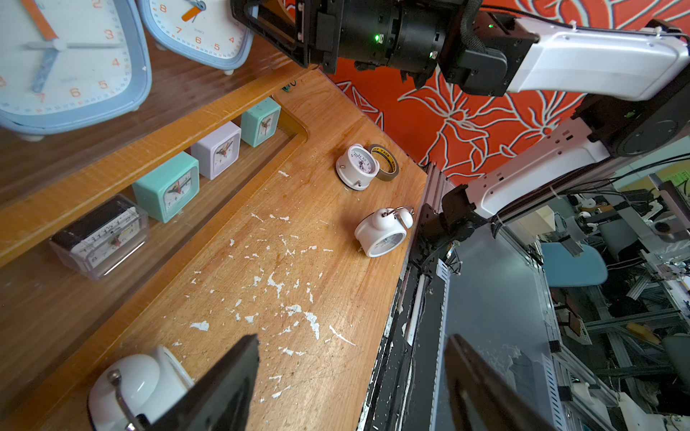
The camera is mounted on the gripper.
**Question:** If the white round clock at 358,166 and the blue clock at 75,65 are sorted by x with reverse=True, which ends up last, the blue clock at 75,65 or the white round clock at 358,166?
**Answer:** the blue clock

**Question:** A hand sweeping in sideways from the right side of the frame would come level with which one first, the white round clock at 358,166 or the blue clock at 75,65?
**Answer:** the white round clock

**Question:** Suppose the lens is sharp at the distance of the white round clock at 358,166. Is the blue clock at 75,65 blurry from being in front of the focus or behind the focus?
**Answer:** in front of the focus

